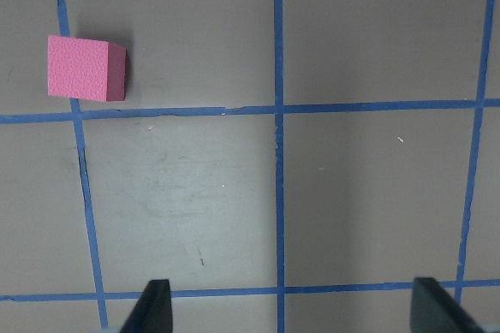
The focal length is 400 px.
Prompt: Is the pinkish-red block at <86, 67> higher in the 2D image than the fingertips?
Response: Yep.

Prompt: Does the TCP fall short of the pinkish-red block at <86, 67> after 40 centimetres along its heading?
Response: Nope.

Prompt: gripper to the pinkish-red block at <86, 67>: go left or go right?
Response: Left.

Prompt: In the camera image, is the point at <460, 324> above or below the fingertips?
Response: Below.

